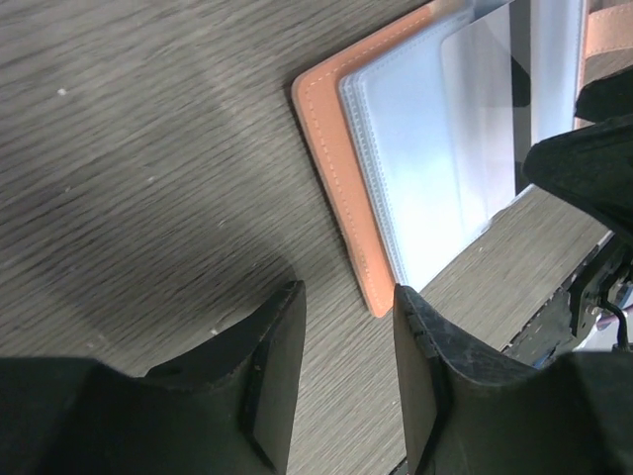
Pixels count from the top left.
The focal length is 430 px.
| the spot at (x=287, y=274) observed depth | 148 mm |
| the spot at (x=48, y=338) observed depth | 111 mm |
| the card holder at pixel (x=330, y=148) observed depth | 133 mm |
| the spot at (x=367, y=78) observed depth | 126 mm |
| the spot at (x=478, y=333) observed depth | 256 mm |
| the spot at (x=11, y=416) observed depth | 33 mm |
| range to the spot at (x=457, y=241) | 185 mm |
